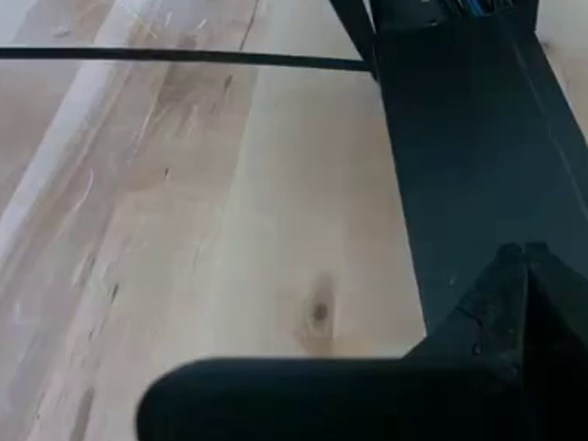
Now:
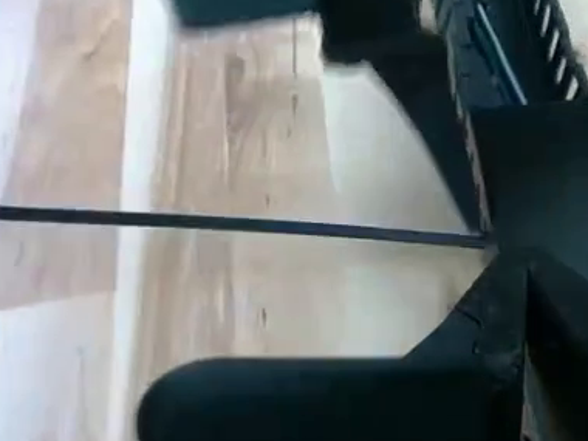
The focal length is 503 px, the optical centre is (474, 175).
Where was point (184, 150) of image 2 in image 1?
[109, 120]
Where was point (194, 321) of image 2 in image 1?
[44, 288]
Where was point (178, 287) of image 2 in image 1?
[46, 251]
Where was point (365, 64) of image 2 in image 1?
moved
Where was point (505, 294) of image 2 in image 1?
on the gripper
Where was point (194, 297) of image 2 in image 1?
[55, 264]
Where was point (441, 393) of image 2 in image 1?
on the gripper
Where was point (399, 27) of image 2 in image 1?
moved
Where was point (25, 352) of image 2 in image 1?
out of view
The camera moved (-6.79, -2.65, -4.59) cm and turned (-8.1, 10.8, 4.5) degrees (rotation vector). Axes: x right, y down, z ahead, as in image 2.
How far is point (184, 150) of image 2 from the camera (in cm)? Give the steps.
In image 1: (109, 120)
Lens distortion: small
Without the rotation = (109, 120) rotated by (8.1, -10.8, -4.5) degrees = (-81, 69)
Shift in x = -81 - 184 = -265 px
Pixels from centre = -81 - 474 = -555 px
Depth = (focal length × move right - pixels from centre × move ahead) / shift = (503 × (-6.79) - (-555) × (-4.59)) / (-265) = (-3415.37 - 2547.45) / (-265) = -5962.82 / (-265) = 22.5 cm
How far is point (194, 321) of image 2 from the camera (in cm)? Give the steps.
In image 1: (44, 288)
Lens distortion: too large to triangulate
Depth ≈ 19.1 cm
